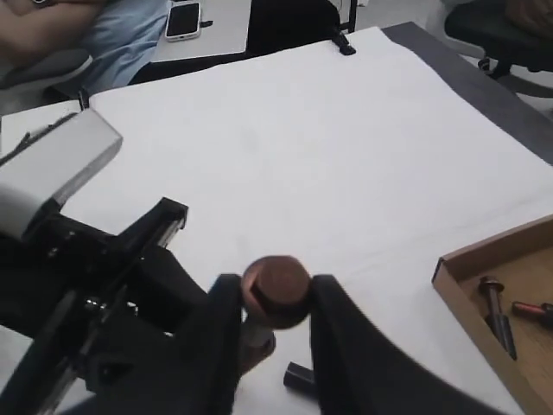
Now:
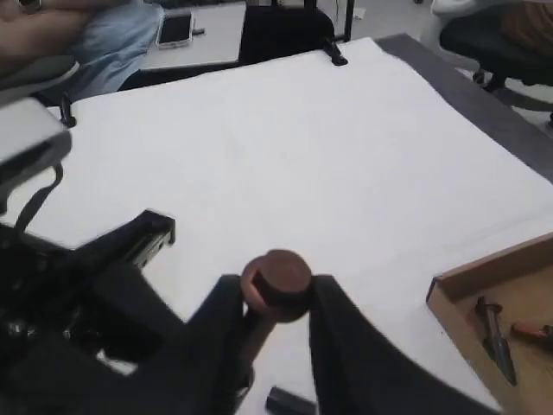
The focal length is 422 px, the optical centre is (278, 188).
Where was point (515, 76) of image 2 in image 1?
[521, 63]
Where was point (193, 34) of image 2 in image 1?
[201, 26]
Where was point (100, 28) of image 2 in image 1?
[110, 21]
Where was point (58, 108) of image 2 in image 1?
[77, 102]
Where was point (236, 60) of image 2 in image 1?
[244, 51]
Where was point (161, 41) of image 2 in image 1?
[169, 34]
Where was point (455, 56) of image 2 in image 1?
[461, 43]
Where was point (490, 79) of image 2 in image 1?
[495, 67]
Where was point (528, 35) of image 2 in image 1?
[534, 21]
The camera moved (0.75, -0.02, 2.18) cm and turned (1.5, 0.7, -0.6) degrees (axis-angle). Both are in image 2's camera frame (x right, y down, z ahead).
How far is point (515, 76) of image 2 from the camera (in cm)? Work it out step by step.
Same point in image 1: (521, 63)
Lens distortion: small
Without the rotation = (521, 63) rotated by (-1.5, -0.7, 0.6) degrees = (514, 78)
Shift in y = 78 - 76 = 2 px, too small to triangulate
Depth ≈ 130.4 cm
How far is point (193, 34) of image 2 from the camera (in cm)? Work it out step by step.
Same point in image 1: (201, 26)
Lens distortion: small
Without the rotation = (201, 26) rotated by (-1.5, -0.7, 0.6) degrees = (198, 37)
Shift in x = 198 - 193 = 5 px, too small to triangulate
Depth ≈ 102.5 cm
